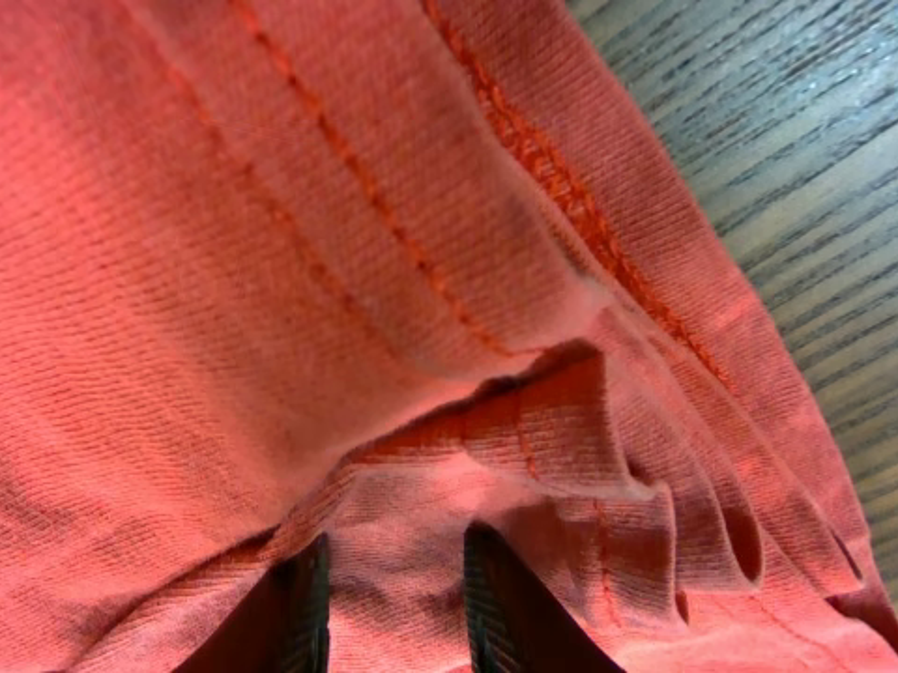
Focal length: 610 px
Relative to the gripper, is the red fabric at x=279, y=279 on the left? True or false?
True.
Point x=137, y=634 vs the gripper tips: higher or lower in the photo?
Lower.
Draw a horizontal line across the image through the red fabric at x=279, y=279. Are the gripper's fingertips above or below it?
Below.
